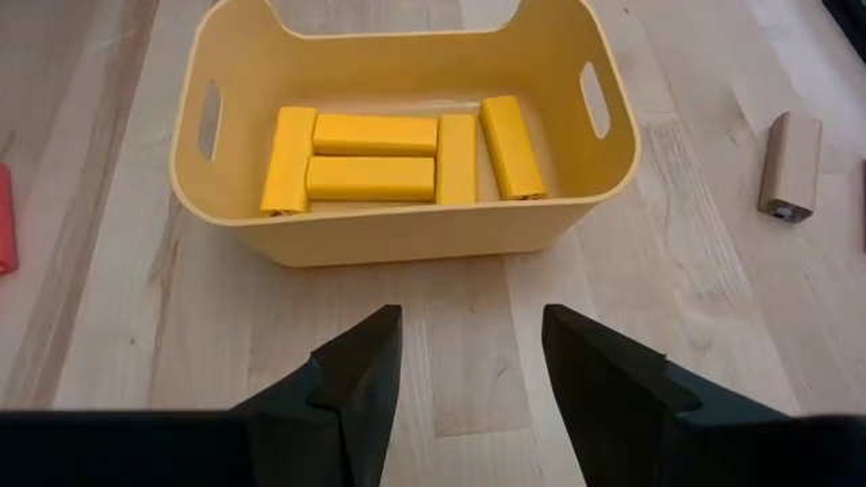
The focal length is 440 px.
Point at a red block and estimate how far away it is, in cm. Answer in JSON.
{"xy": [7, 218], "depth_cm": 24.4}
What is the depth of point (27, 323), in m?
0.227
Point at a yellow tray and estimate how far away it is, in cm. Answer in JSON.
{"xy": [386, 73], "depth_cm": 27.5}
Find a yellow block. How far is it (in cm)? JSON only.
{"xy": [518, 177], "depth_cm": 25.3}
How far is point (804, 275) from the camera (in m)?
0.250
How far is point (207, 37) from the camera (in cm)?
21.4
